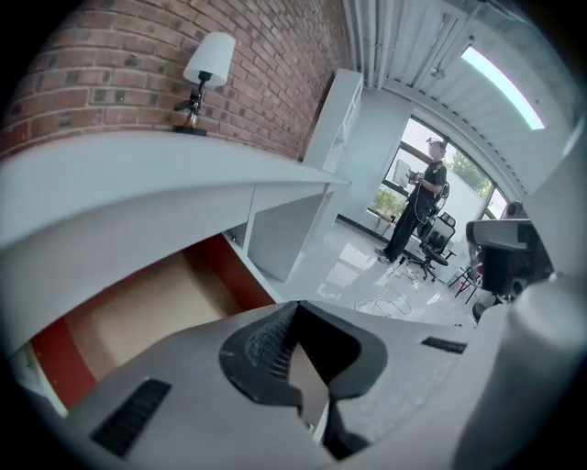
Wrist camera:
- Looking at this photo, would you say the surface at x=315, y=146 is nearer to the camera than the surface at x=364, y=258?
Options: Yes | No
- Yes
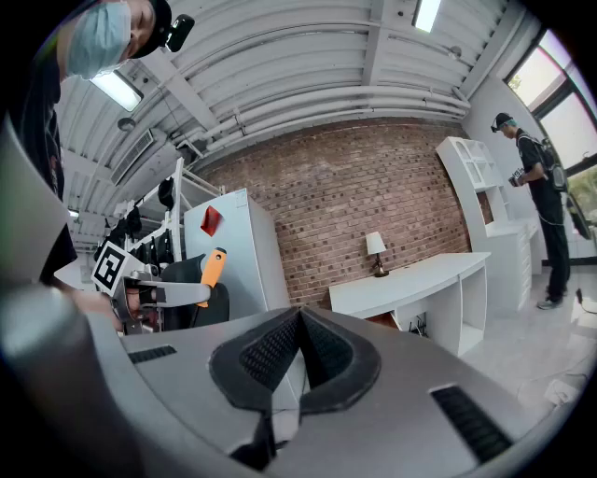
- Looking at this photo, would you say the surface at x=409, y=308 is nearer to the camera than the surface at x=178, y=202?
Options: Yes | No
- No
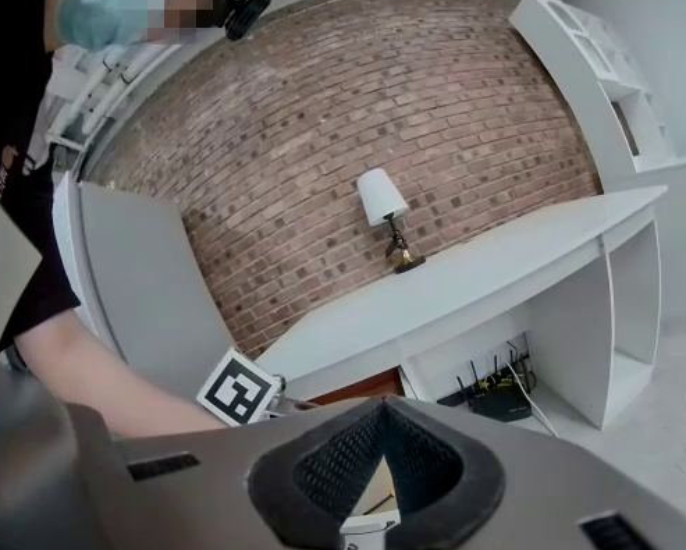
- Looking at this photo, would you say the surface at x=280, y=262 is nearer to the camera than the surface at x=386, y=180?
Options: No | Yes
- No
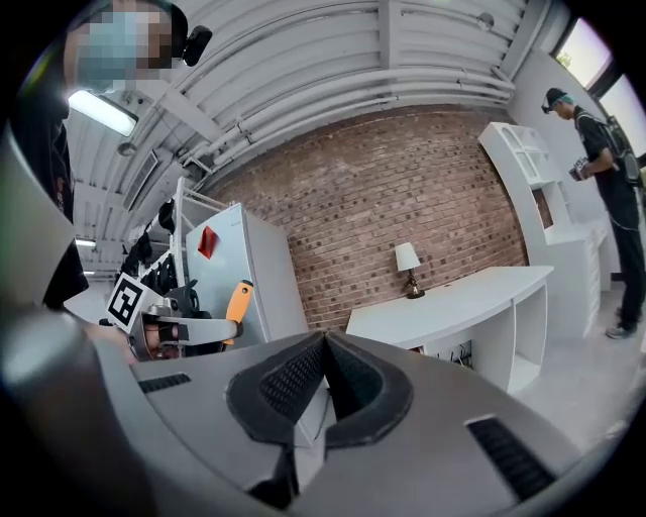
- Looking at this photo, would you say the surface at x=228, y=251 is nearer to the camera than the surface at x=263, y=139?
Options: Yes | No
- Yes
